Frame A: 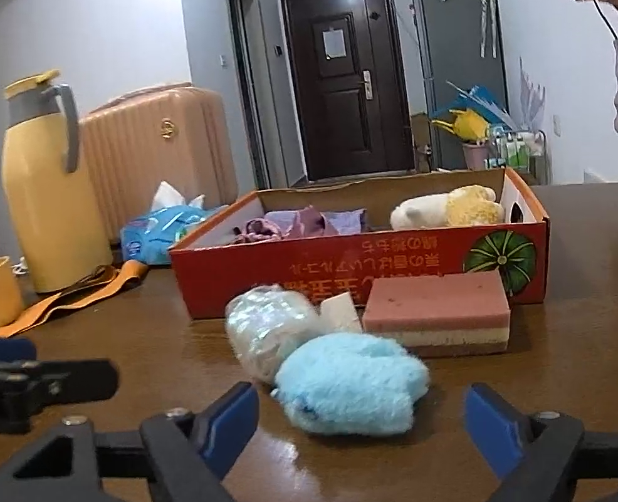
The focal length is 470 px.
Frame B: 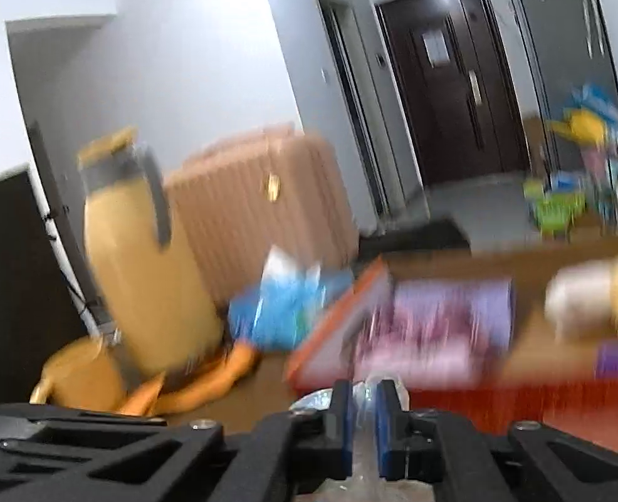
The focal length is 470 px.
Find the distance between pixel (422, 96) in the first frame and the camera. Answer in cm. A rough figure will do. It's roughly 449 cm from the lens.
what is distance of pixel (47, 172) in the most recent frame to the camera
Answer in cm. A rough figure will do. Maybe 409 cm.
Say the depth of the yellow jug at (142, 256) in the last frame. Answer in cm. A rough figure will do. The yellow jug at (142, 256) in the last frame sits about 56 cm away.
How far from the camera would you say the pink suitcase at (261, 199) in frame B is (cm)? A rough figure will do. I'd say 63 cm.
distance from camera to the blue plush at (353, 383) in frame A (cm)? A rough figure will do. The camera is 24 cm from the blue plush at (353, 383) in frame A.
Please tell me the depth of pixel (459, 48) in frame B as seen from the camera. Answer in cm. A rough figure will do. About 417 cm.
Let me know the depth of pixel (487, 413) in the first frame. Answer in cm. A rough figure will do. 11 cm, roughly.
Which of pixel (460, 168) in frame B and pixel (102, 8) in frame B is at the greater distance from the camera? Pixel (460, 168) in frame B is further.
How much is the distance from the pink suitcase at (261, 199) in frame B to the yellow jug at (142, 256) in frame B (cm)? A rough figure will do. It's about 18 cm.
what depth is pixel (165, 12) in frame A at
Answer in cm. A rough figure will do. About 265 cm from the camera.
